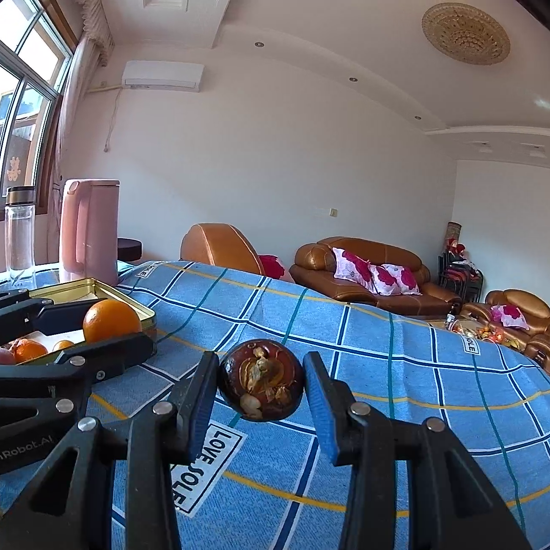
* **the dark brown mangosteen grasp width:** 3.6 cm
* **the cloth at x=403, y=380 / the pink kettle at x=89, y=230 distance:** 56.2 cm
* **closer to viewer the dark brown mangosteen vs the orange:** the dark brown mangosteen
* **camera proximity the pink kettle vs the cloth:** the cloth
